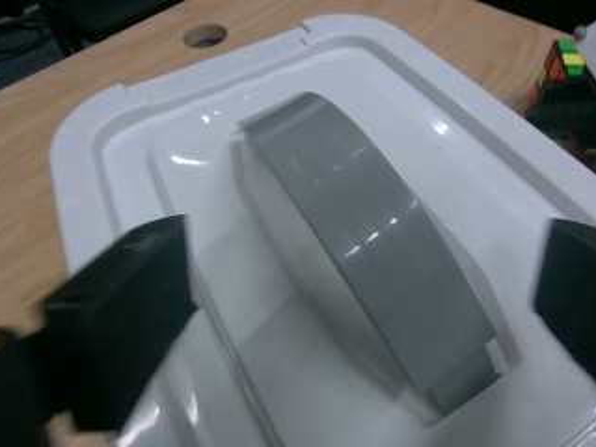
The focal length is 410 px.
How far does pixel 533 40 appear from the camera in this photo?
399mm

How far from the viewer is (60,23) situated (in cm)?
94.4

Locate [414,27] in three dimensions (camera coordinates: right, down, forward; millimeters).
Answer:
(127, -214, 431)

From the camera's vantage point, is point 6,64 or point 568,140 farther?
point 6,64

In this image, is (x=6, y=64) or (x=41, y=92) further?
(x=6, y=64)

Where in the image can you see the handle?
(369, 246)

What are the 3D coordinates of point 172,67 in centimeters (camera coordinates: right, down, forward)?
(-13.0, -16.2, 42.8)

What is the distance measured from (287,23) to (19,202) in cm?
32.1

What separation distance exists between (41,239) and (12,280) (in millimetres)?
35

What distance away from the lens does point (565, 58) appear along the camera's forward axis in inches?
10.96

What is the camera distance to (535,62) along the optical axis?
0.378m

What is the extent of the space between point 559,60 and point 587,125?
0.062 metres

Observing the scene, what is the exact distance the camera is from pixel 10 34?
176.9 cm

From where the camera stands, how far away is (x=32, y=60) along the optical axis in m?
1.646

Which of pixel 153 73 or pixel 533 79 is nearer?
pixel 533 79

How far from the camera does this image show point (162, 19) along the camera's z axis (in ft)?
1.604

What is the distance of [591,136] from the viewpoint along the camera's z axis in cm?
26.2

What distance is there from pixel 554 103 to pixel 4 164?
0.444 metres
